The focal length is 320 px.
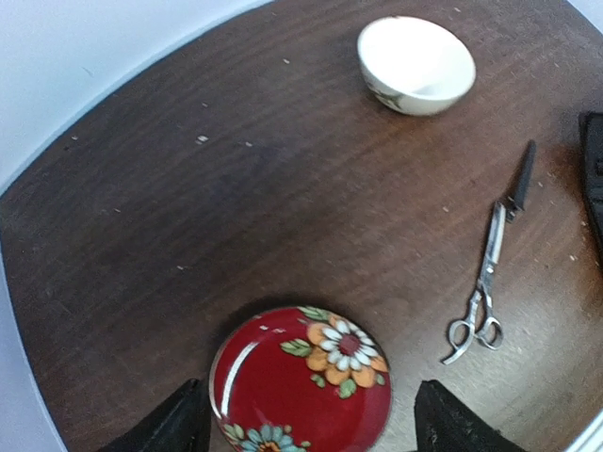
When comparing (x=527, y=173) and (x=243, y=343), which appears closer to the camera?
(x=243, y=343)

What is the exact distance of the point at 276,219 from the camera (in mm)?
300

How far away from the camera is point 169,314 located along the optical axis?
285mm

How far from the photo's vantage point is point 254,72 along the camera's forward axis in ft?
1.134

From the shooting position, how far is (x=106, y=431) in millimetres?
259

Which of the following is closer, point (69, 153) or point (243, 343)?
point (243, 343)

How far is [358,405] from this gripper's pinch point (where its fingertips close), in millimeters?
188

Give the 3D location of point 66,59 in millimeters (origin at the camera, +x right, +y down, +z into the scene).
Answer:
(-324, -234, 291)

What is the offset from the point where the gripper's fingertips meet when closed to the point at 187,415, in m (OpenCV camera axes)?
(-0.037, 0.000, -0.015)

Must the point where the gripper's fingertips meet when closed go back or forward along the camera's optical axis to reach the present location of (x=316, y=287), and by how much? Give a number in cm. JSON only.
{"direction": "forward", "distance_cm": 19.0}

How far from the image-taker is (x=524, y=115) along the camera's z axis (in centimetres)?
31.0

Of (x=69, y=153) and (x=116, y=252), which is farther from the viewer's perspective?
(x=69, y=153)

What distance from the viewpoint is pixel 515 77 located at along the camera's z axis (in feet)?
1.062

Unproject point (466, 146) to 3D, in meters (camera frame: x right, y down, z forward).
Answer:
(0.170, -0.096, 0.305)

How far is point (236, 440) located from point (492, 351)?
25.2 centimetres

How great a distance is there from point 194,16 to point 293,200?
324 millimetres

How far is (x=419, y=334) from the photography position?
10.47 inches

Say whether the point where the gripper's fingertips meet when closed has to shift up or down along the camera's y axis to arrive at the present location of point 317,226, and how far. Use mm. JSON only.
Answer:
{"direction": "up", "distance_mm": 61}

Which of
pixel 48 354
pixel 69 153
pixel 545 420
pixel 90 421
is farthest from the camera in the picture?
pixel 69 153

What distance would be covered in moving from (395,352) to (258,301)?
132 mm

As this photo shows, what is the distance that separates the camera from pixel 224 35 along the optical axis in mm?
368

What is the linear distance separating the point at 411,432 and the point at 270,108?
361 mm

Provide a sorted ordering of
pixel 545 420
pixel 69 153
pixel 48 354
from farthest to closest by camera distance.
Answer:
pixel 69 153 > pixel 48 354 > pixel 545 420

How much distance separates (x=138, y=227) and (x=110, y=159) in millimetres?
109

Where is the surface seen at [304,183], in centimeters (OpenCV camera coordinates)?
(-0.5, -5.1, 30.7)

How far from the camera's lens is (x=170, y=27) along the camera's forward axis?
356 millimetres

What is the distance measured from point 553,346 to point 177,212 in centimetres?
41.9
